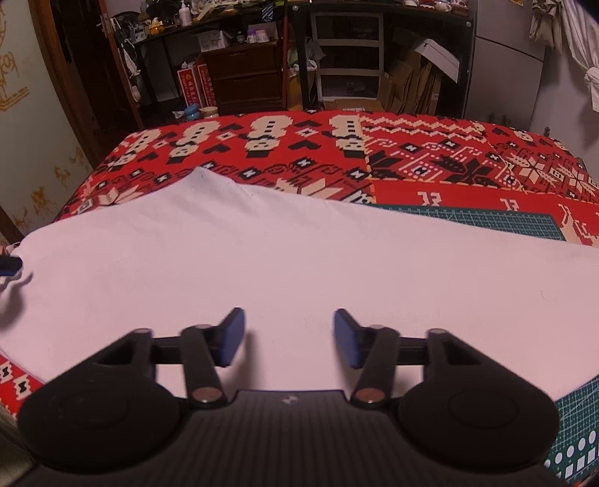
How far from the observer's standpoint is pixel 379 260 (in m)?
0.21

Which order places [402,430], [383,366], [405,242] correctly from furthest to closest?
[405,242] > [383,366] > [402,430]

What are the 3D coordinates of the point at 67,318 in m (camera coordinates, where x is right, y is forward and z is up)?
(-0.216, 0.200, -0.069)

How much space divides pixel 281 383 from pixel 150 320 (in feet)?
0.38

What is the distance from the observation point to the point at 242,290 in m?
0.21

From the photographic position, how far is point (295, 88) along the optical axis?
148.6 cm

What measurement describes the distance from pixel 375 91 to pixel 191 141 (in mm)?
1666

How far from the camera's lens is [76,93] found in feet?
3.54

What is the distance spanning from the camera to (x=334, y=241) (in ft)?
0.76

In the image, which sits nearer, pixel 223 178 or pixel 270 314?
pixel 270 314

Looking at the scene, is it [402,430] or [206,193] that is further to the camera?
[206,193]

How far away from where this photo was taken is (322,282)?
0.21m

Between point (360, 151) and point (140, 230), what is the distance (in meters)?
0.29

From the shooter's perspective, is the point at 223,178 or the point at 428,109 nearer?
the point at 223,178

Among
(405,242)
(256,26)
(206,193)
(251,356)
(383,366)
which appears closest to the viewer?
(383,366)

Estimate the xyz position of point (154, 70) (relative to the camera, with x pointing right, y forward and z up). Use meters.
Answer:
(-1.154, 1.809, 1.515)

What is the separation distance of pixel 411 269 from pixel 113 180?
17.25 inches

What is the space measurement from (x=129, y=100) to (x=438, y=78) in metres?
2.01

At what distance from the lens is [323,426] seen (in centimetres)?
4.5

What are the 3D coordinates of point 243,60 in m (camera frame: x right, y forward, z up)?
(-0.289, 1.433, 1.165)

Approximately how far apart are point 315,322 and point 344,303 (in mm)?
26

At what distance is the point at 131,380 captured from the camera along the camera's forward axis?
53 mm

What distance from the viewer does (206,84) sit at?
65.17 inches
